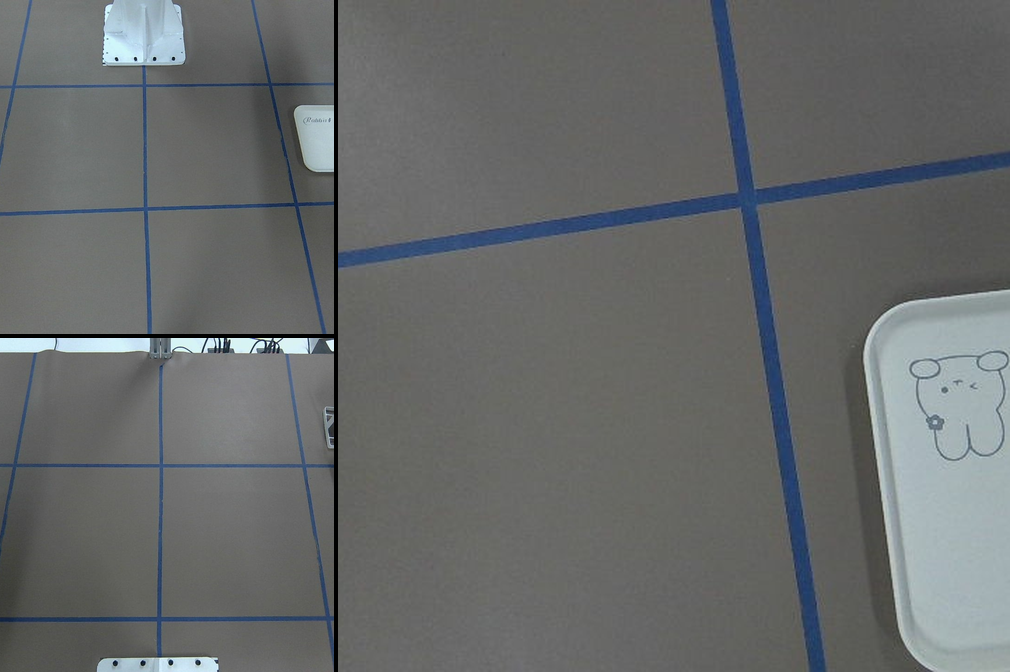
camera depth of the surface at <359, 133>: 17 inches.
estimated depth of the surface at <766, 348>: 16 inches.
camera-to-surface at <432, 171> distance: 17 inches.
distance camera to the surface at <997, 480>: 15 inches.
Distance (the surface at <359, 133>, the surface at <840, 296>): 13 inches.
